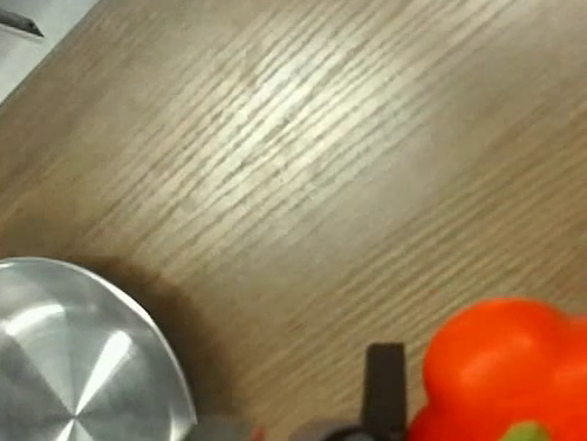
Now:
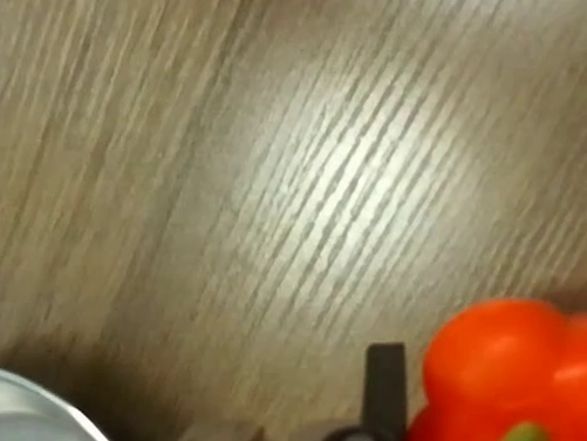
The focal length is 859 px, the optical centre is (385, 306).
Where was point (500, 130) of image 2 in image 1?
[519, 262]
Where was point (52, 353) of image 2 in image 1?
[137, 278]
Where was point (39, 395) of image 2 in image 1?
[133, 310]
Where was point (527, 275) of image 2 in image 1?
hidden
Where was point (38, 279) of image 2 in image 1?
[148, 223]
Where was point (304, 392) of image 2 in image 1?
[321, 373]
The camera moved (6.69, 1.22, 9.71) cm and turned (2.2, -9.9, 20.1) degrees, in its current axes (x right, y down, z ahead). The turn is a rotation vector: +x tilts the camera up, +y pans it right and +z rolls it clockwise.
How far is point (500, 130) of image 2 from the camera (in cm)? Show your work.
Same point in image 1: (519, 262)
Lens distortion: small
Without the rotation = (519, 262) rotated by (-2.2, 9.9, -20.1) degrees = (654, 222)
Parallax in x = 654 - 500 = 154 px
Pixels from centre = 654 - 385 = 269 px
Depth = (focal length * move right - pixels from centre * move ahead) / parallax = (859 * 6.69 - 269 * 9.71) / 154 = (5746.71 - 2611.99) / 154 = 3134.72 / 154 = 20.4 cm
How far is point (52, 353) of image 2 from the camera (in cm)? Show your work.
Same point in image 1: (137, 278)
Lens distortion: small
Without the rotation = (137, 278) rotated by (-2.2, 9.9, -20.1) degrees = (299, 370)
Parallax in x = 299 - 52 = 247 px
Pixels from centre = 299 - 385 = -86 px
Depth = (focal length * move right - pixels from centre * move ahead) / parallax = (859 * 6.69 - (-86) * 9.71) / 247 = (5746.71 - (-835.06)) / 247 = 6581.77 / 247 = 26.6 cm
